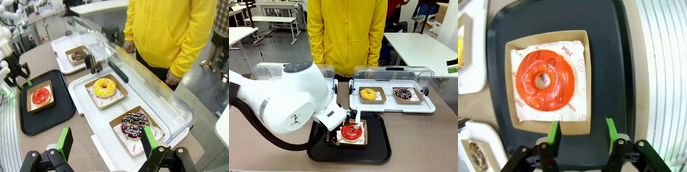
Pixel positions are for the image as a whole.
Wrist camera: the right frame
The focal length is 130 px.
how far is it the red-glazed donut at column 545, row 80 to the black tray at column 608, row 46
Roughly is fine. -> They're about 4 inches apart.
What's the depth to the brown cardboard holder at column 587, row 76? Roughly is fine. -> It's 8 inches away.
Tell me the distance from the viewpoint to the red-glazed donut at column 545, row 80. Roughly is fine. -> Roughly 8 inches.
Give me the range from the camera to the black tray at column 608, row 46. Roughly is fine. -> It's about 8 inches away.
